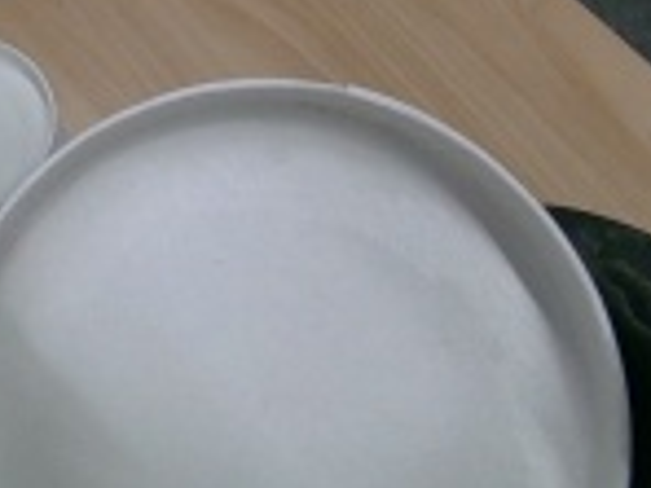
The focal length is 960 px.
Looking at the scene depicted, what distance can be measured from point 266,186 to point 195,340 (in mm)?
14

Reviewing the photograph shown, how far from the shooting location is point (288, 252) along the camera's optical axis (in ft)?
0.263

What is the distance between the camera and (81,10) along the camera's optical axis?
417 mm

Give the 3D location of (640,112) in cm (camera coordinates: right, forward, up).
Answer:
(13.1, 42.9, 5.6)

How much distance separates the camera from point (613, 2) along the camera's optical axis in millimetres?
1303

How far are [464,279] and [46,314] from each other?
35 mm

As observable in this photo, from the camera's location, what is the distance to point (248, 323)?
0.257 feet

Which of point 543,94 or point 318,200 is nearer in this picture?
point 318,200

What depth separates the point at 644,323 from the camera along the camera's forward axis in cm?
8.3

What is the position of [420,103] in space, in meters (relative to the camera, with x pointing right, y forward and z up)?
(0.039, 0.417, 0.060)

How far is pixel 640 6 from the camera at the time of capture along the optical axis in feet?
4.284

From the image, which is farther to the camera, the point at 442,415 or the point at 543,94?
the point at 543,94

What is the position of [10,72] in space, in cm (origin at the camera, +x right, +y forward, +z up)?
(-7.9, 23.1, 4.3)

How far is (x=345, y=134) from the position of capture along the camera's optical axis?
0.269ft

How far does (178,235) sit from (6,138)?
0.524 ft

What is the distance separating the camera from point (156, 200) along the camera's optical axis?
0.079 m

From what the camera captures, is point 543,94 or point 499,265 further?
point 543,94

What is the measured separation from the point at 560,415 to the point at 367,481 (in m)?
0.016

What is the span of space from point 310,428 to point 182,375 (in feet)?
0.036

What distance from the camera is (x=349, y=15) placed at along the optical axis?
1.424ft
